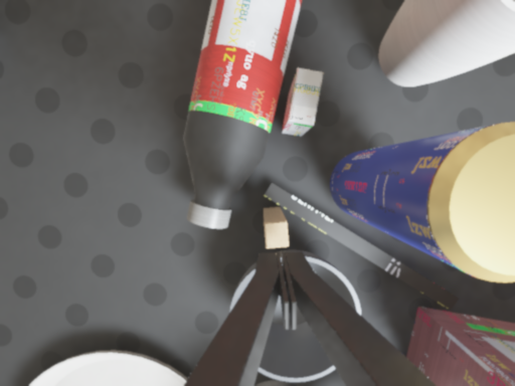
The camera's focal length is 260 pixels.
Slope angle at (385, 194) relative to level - 90°
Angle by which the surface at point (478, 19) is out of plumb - 0°
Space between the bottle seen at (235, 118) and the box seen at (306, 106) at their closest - 0.7 cm
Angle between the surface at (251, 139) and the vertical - 48°
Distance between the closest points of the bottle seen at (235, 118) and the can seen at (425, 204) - 5.6 cm
